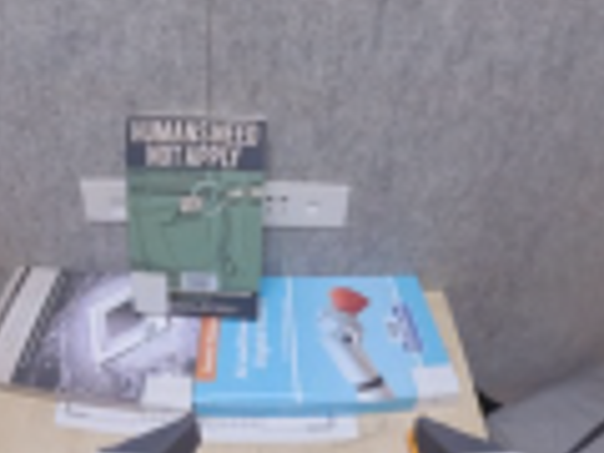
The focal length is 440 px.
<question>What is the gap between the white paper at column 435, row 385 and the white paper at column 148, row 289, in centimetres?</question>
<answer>26</answer>
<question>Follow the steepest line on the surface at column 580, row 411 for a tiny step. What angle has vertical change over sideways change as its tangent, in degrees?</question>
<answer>14</answer>
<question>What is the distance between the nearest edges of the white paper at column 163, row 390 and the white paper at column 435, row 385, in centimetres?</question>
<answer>21</answer>
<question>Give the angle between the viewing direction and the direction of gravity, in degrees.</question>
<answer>58</answer>
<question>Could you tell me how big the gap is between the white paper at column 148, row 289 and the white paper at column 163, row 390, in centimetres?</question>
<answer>8</answer>
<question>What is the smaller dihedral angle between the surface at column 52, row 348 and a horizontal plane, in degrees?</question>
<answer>2</answer>
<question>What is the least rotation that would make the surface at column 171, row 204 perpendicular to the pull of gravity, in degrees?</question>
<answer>74</answer>
